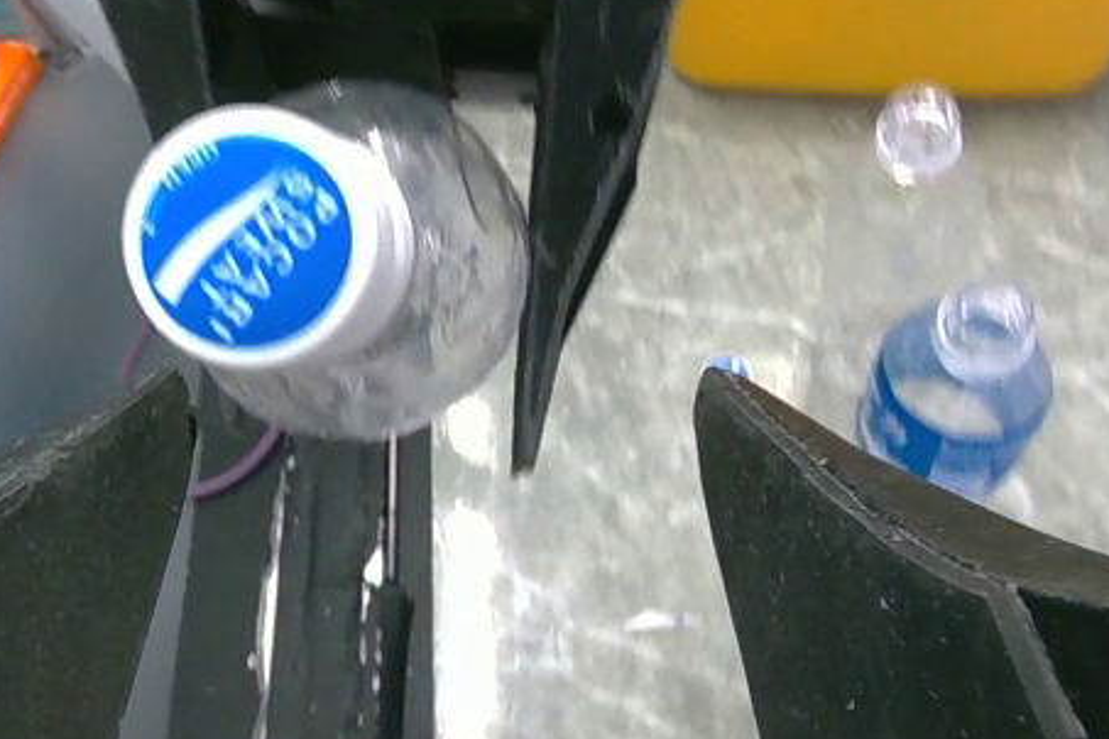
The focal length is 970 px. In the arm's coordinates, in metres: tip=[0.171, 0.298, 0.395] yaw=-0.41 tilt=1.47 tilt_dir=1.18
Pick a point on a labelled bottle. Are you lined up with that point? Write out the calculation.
Labelled bottle: at (326, 236)
Where the gripper would land if lowered straight down: (439, 392)
Gap right in the image: about -0.001 m
Gap up in the image: about -0.005 m, ignoring height (the point only appears above the landing spot because of the viewpoint)
Image right, in the arm's axes = (cos(yaw), sin(yaw)) = (cos(-0.41), sin(-0.41)) = (0.917, -0.399)
Image up, in the arm's axes = (-sin(yaw), cos(yaw)) = (0.399, 0.917)
Move = gap right * image right + gap up * image up = -0.001 * (0.917, -0.399) + (-0.005) * (0.399, 0.917) = (-0.003, -0.004) m
Target = tip + move = (0.171, 0.298) + (-0.003, -0.004) = (0.168, 0.294) m
Distance to move = sqrt((-0.003)^2 + (-0.004)^2) = 0.005 m
Lined up (within 0.02 m)? 0.005 < 0.02, so yes
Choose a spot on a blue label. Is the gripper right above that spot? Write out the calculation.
Blue label: at (246, 228)
Where the gripper would land if lowered straight down: (439, 392)
Gap right in the image: about -0.010 m
Gap up in the image: about -0.003 m
Image right, in the arm's axes = (cos(yaw), sin(yaw)) = (cos(-0.41), sin(-0.41)) = (0.917, -0.399)
Image up, in the arm's axes = (-sin(yaw), cos(yaw)) = (0.399, 0.917)
Move = gap right * image right + gap up * image up = -0.010 * (0.917, -0.399) + (-0.003) * (0.399, 0.917) = (-0.010, 0.001) m
Target = tip + move = (0.171, 0.298) + (-0.010, 0.001) = (0.161, 0.299) m
Distance to move = sqrt((-0.010)^2 + 0.001^2) = 0.010 m
Lined up (within 0.02 m)? 0.010 < 0.02, so yes
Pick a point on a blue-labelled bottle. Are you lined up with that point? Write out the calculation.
Blue-labelled bottle: at (958, 395)
Where the gripper would land if lowered straight down: (439, 392)
Gap right in the image: about 0.139 m
Gap up in the image: about 0.089 m
Image right, in the arm's axes = (cos(yaw), sin(yaw)) = (cos(-0.41), sin(-0.41)) = (0.917, -0.399)
Image up, in the arm's axes = (-sin(yaw), cos(yaw)) = (0.399, 0.917)
Move = gap right * image right + gap up * image up = 0.139 * (0.917, -0.399) + 0.089 * (0.399, 0.917) = (0.163, 0.026) m
Target = tip + move = (0.171, 0.298) + (0.163, 0.026) = (0.334, 0.324) m
Distance to move = sqrt(0.163^2 + 0.026^2) = 0.165 m
Lined up (within 0.02 m)? 0.165 >= 0.02, so no
